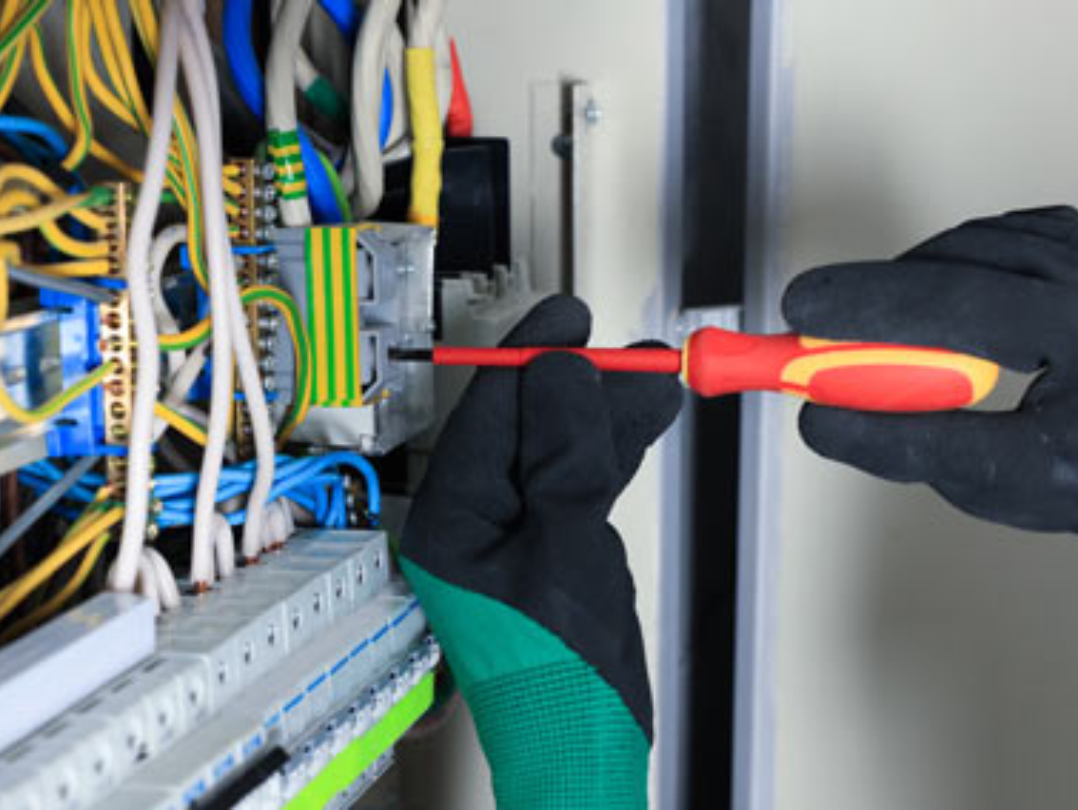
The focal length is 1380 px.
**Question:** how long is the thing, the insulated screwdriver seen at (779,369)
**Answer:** 19.3 centimetres

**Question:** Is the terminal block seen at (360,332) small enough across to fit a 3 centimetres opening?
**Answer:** no

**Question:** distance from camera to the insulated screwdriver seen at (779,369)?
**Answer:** 44.2 centimetres

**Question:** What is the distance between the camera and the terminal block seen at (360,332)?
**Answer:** 48.7 centimetres

